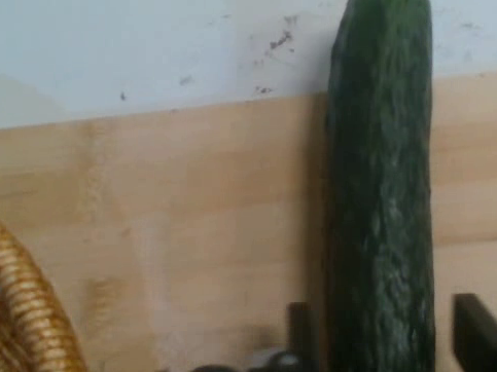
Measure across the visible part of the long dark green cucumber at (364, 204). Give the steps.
Physical span ≈ 3.6 cm
Edge pixels: (326, 205), (431, 204)
Span in the image = √((431 − 326)² + (205 − 204)²) = 105 px
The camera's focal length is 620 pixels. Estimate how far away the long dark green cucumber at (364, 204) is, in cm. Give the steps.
Distance from the camera = focal length × physical span ÷ span in the image = 620 × 3.6 ÷ 105 = 21.3 cm
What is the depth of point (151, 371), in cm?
23.2
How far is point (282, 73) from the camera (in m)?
0.281
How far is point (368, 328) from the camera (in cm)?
19.6
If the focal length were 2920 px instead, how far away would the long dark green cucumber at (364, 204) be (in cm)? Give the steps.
Distance from the camera = focal length × physical span ÷ span in the image = 2920 × 3.6 ÷ 105 = 100.1 cm
